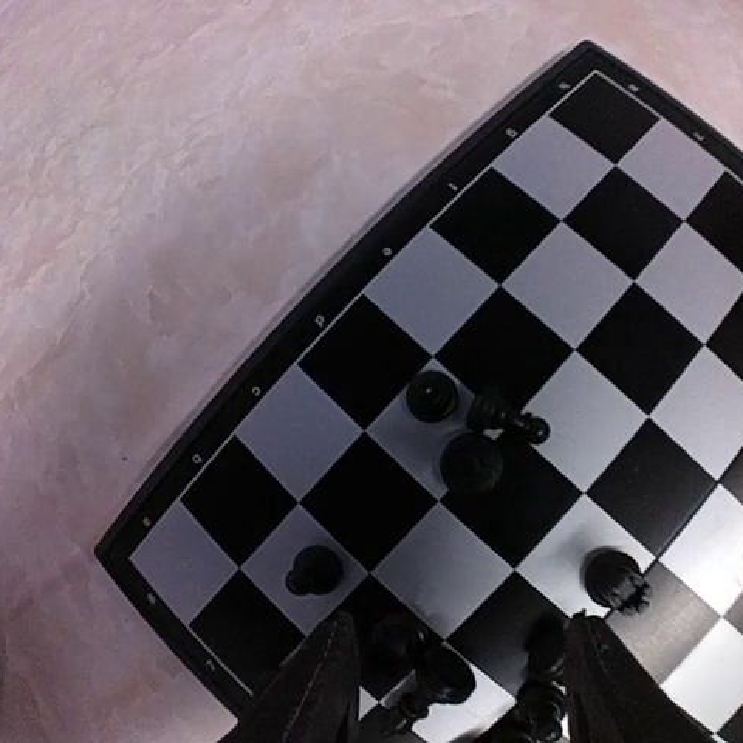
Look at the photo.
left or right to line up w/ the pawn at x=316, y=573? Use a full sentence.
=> With the gripper as reference, the pawn at x=316, y=573 sits to the left.
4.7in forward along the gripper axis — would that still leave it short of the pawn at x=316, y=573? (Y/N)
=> N.
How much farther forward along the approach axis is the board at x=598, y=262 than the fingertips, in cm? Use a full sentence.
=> The approach depth from the fingertips to the board at x=598, y=262 is about 11.0cm.
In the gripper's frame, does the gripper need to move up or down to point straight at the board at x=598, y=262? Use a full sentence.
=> In gripper coordinates, the vertical direction toward the board at x=598, y=262 is up.
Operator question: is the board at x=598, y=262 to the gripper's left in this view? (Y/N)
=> N.
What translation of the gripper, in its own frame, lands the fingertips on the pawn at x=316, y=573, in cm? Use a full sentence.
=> In the gripper's frame, the offset from the fingertips to the pawn at x=316, y=573 is 4.3cm left, 3.6cm down and 5.0cm forward.
